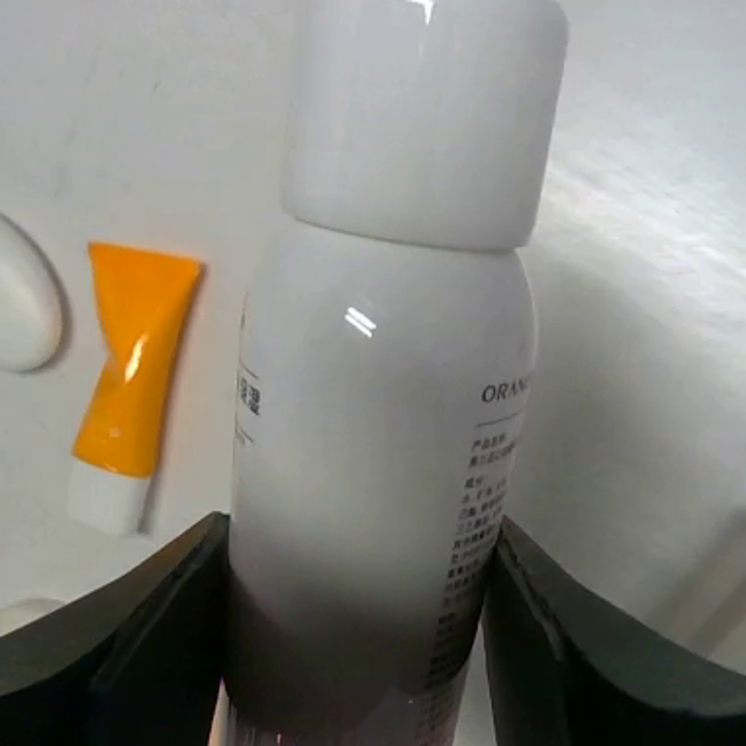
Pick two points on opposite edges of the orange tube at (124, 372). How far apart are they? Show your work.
Real span ≈ 11.4 cm
Edges: (96, 525), (147, 252)
Span in pixels = sqrt((147 - 96)^2 + (525 - 252)^2) = 278 px
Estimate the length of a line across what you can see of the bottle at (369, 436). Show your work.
Real span ≈ 4.0 cm
Edges: (238, 424), (512, 451)
Span in pixels = sqrt((512 - 238)^2 + (451 - 424)^2) = 275 px
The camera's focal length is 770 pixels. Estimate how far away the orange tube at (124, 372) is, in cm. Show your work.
Depth = focal length * real span / span in pixels = 770 * 11.4 / 278 = 31.6 cm
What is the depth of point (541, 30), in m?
0.092
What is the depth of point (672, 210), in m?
0.252
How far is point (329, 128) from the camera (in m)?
0.094
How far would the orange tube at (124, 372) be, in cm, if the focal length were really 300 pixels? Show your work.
Depth = focal length * real span / span in pixels = 300 * 11.4 / 278 = 12.3 cm
